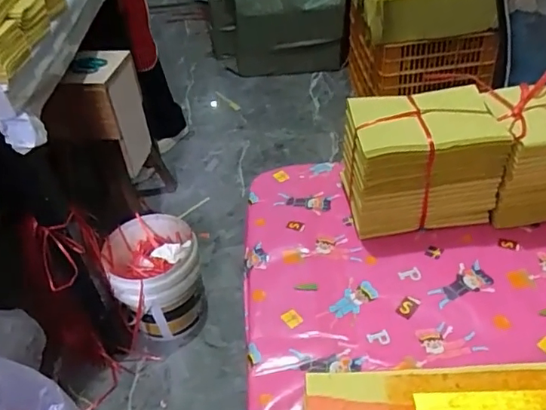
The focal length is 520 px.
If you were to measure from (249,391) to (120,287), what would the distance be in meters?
0.856

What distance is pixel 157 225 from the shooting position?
1443 millimetres

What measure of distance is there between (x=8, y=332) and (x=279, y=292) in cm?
64.7

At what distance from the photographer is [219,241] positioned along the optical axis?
67.49 inches

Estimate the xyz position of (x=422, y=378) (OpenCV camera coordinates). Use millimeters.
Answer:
(127, 147, 436)

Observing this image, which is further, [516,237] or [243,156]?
[243,156]

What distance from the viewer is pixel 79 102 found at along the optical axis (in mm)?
1339

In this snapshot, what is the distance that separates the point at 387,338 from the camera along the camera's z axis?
0.534 metres

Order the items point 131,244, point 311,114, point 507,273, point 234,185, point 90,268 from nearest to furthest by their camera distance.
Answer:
1. point 507,273
2. point 90,268
3. point 131,244
4. point 234,185
5. point 311,114

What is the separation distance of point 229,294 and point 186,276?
229 mm

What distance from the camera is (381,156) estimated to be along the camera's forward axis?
561 mm

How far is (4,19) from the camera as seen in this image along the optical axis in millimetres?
946

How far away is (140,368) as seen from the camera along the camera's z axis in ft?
4.542

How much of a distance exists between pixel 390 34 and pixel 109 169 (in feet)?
3.517

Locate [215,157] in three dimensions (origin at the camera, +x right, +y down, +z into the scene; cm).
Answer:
(-23.5, -19.2, 210.3)

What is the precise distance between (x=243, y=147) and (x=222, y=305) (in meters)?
0.830

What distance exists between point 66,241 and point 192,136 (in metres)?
1.244

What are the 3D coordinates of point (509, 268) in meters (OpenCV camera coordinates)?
(0.269, 0.072, 0.586)

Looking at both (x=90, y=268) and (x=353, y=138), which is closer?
(x=353, y=138)

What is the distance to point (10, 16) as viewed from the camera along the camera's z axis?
0.947 metres

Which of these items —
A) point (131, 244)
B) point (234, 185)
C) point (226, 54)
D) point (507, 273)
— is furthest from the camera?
point (226, 54)

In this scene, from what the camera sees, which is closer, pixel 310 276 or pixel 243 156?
pixel 310 276

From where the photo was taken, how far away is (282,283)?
600mm
